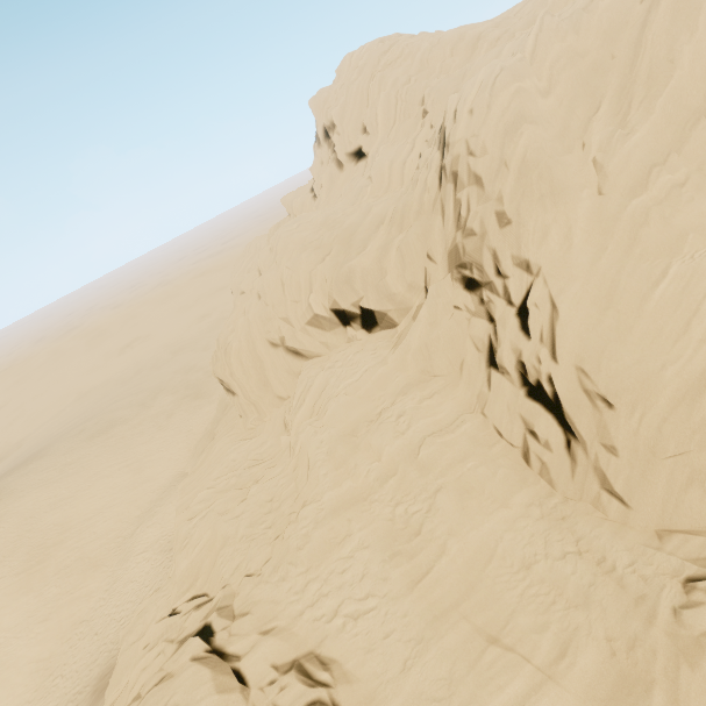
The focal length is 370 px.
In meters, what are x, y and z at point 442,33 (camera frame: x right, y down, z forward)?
(5.56, -19.96, 23.56)

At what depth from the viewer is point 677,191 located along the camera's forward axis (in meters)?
12.7

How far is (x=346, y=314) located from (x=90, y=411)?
69119 mm

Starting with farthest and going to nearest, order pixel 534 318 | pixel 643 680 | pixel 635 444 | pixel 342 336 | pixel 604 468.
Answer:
pixel 342 336 > pixel 534 318 > pixel 604 468 > pixel 635 444 > pixel 643 680

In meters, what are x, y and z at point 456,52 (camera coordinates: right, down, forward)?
(5.81, -16.91, 21.28)

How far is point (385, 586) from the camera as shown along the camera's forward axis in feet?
35.6

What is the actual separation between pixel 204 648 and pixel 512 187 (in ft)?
55.8

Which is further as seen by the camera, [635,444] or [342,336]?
[342,336]

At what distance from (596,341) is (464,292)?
5.90 metres

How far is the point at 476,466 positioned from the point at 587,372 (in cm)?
496

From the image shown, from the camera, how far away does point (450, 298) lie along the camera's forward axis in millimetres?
16799

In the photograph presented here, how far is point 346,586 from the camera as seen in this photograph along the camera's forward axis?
11.2 m

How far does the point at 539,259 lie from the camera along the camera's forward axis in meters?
13.1

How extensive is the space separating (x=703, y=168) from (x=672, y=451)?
10.1m

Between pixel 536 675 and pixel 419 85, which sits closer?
pixel 536 675

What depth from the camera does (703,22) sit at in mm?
14168

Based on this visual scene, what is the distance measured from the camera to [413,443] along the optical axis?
1440 centimetres

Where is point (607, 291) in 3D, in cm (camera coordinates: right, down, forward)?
(818, -198, 1215)

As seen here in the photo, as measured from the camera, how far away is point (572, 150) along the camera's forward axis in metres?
14.6

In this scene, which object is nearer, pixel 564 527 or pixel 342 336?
pixel 564 527

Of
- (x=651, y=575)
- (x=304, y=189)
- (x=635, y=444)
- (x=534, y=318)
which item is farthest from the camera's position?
(x=304, y=189)

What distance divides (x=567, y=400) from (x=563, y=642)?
659cm

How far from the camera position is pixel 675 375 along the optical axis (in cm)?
1057
